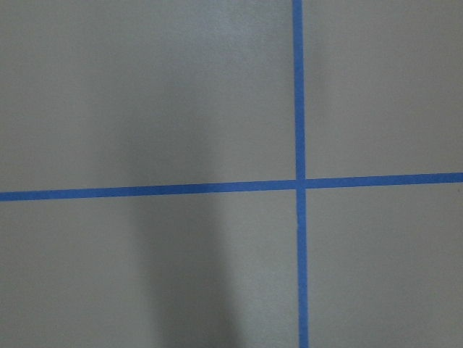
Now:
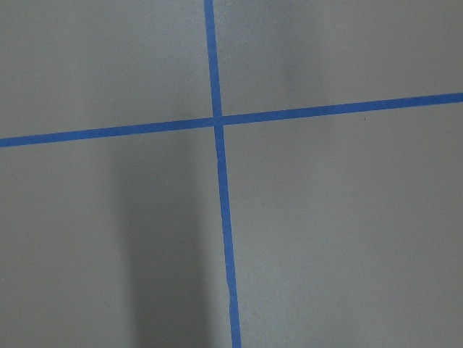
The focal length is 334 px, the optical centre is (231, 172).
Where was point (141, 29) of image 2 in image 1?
[221, 79]
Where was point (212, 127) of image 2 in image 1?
[294, 190]
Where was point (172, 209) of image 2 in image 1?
[246, 272]
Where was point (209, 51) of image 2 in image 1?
[294, 107]
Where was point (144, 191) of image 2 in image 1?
[216, 252]
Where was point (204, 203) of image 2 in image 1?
[280, 268]
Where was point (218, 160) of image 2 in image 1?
[298, 224]
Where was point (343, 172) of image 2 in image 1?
[431, 244]
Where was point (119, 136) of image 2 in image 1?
[192, 193]
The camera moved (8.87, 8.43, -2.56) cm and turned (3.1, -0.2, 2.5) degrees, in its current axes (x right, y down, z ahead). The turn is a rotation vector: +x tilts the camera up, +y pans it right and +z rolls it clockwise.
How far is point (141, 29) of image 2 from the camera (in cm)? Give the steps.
Same point in image 1: (221, 79)
Lens distortion: small
Without the rotation = (221, 79) rotated by (-3.1, 0.2, -2.5) degrees = (219, 99)
Disparity in x = 219 - 141 = 78 px
Pixels from centre = 219 - 231 = -12 px
Depth = (focal length · move right - pixels from centre · move ahead) / disparity = (334 · 8.87 - (-12) · (-2.56)) / 78 = (2962.58 - 30.72) / 78 = 2931.86 / 78 = 37.6 cm
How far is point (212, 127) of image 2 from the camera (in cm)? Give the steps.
Same point in image 1: (294, 190)
Lens distortion: small
Without the rotation = (294, 190) rotated by (-3.1, 0.2, -2.5) degrees = (297, 205)
Disparity in x = 297 - 212 = 85 px
Pixels from centre = 297 - 231 = 66 px
Depth = (focal length · move right - pixels from centre · move ahead) / disparity = (334 · 8.87 - 66 · (-2.56)) / 85 = (2962.58 - (-168.96)) / 85 = 3131.54 / 85 = 36.8 cm
